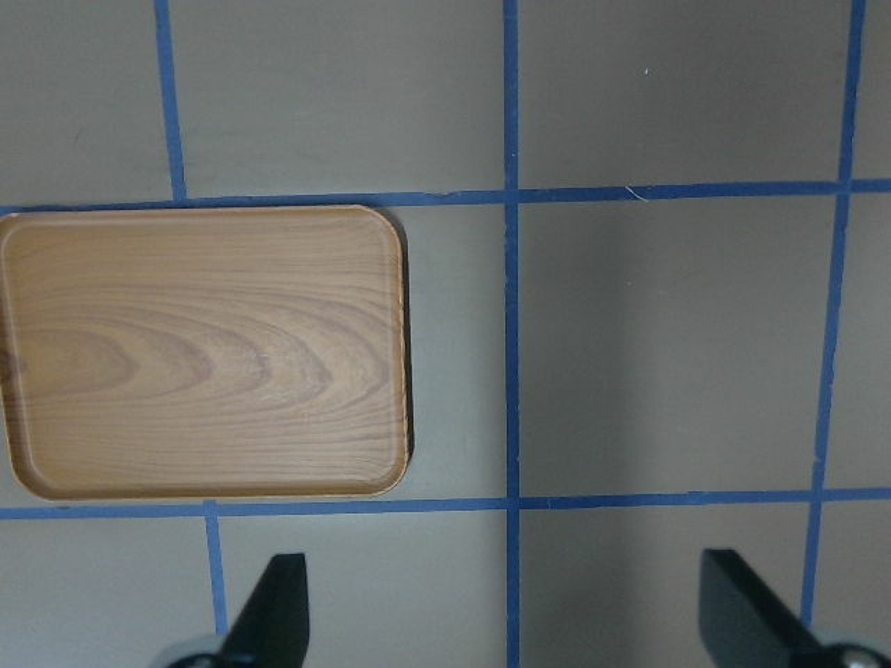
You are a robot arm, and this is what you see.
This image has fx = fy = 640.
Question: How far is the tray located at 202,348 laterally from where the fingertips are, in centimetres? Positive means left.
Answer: +20

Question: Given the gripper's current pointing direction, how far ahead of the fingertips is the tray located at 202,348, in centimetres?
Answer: 33

